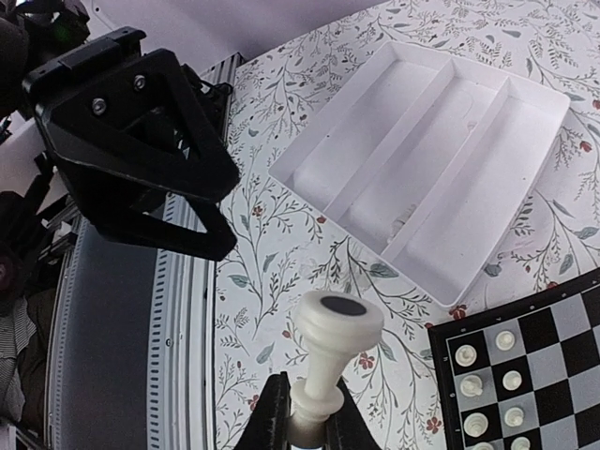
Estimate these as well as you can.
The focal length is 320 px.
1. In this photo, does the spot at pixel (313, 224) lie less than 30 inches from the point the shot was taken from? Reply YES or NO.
YES
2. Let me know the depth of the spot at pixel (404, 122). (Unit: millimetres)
Roughly 344 millimetres
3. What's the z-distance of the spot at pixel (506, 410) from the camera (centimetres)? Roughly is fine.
Roughly 19 centimetres
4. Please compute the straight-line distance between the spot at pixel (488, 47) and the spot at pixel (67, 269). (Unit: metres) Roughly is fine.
Roughly 0.97 metres
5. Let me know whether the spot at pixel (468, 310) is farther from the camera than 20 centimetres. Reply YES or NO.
YES
